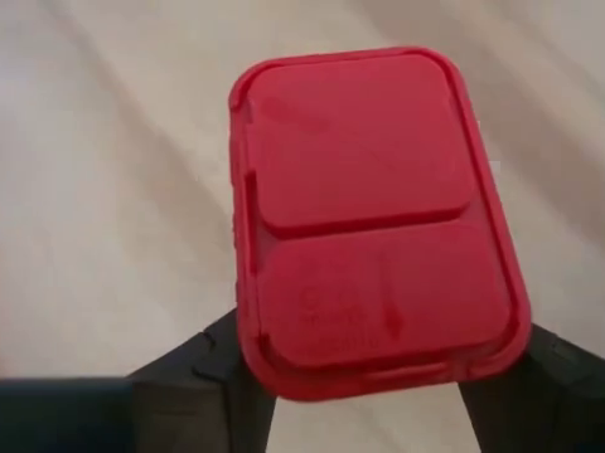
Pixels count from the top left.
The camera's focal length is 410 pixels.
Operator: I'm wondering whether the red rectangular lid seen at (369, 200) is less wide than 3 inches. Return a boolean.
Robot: True
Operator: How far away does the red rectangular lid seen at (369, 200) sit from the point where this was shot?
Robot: 71 millimetres
